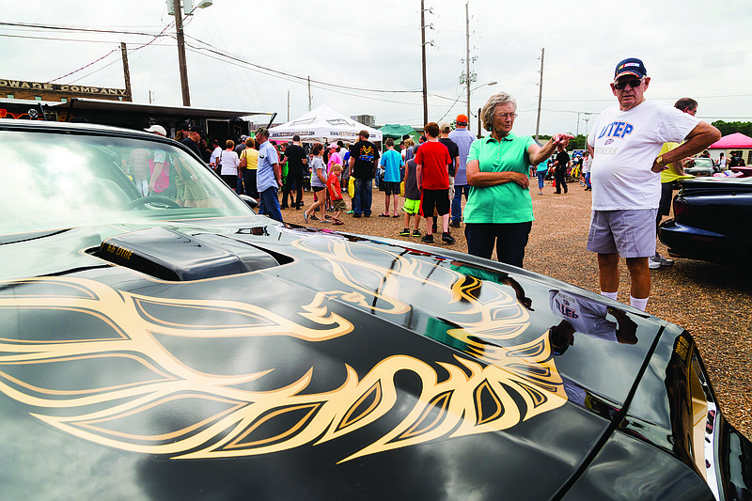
> Which of the hood scoop and the elderly man @ (634, 176) is at the greater distance from the camera?
the elderly man
> Work out which of the spot at (602, 243) and the spot at (205, 392) is closer to the camera.
the spot at (205, 392)
> Camera-to-elderly woman range? Use m.
3.40 m
> Determine whether the spot at (338, 392) or the spot at (513, 213) is closer to the camera.
the spot at (338, 392)
